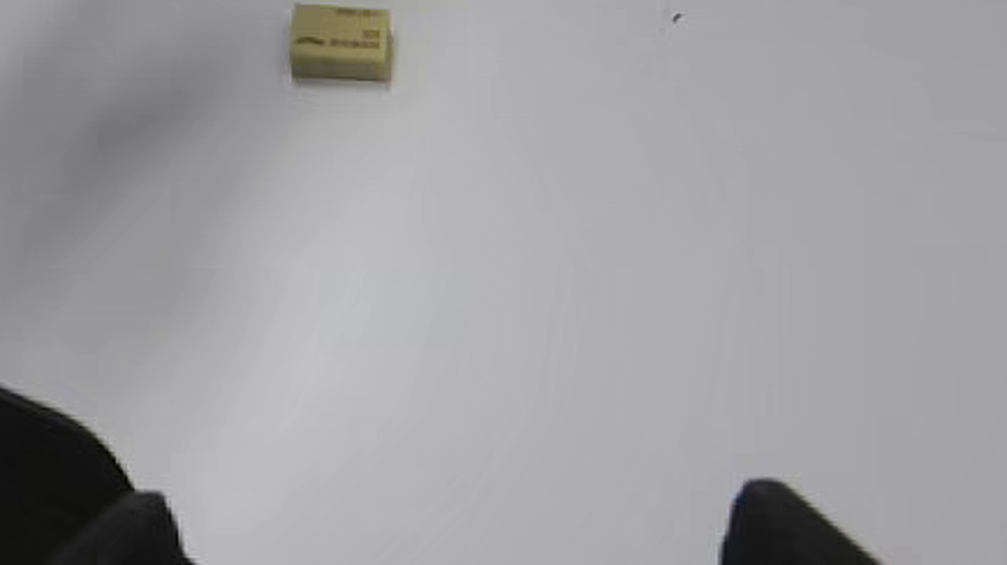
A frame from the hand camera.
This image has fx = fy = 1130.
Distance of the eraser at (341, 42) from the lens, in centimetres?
Its depth is about 36.6 cm.
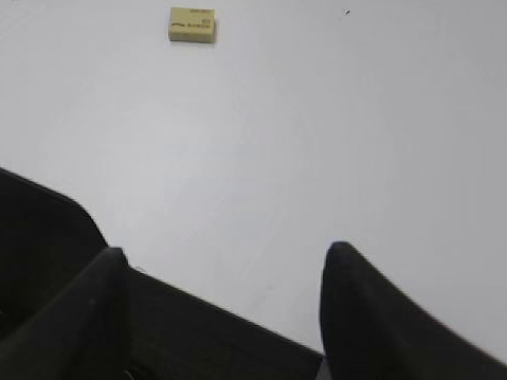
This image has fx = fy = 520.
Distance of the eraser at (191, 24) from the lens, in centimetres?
Its depth is about 36.5 cm.
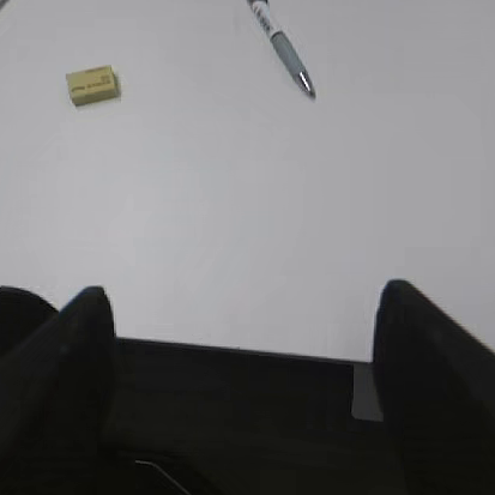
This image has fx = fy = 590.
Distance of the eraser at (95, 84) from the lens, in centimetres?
Its depth is about 40.7 cm.
